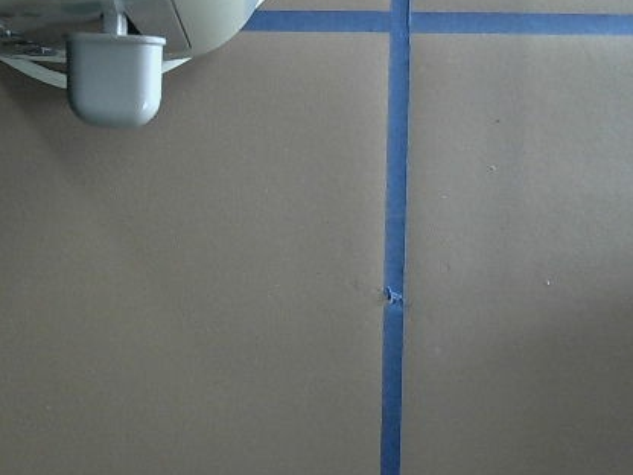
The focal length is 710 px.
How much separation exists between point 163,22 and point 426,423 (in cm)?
24.4

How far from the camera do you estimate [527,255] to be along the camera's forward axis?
1.188ft

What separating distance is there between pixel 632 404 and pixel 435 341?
10.7cm

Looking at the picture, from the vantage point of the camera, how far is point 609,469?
38.1 cm

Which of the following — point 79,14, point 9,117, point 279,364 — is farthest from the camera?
point 279,364

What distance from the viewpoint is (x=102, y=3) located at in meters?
0.18

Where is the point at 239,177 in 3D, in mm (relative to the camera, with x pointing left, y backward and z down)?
(37, -340, -29)

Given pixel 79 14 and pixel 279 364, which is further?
pixel 279 364

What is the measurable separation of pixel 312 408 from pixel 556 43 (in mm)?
215

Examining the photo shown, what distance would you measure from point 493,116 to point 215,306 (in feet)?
0.54

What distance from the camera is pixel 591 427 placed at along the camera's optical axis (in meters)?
0.38

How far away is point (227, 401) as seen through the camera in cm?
35.3

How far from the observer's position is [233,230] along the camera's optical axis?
0.34m

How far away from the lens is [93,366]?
0.34 metres

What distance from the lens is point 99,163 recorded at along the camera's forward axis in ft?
1.09

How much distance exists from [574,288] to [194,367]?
194 millimetres

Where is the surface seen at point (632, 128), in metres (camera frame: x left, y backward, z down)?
(-0.155, -0.361, -0.054)

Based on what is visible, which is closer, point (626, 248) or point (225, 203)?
point (225, 203)

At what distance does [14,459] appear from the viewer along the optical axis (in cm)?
34.3

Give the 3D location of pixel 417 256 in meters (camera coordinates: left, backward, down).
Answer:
(-0.050, -0.356, 0.009)

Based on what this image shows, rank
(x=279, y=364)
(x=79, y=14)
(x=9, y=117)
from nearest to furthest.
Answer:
1. (x=79, y=14)
2. (x=9, y=117)
3. (x=279, y=364)

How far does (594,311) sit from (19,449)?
0.29m
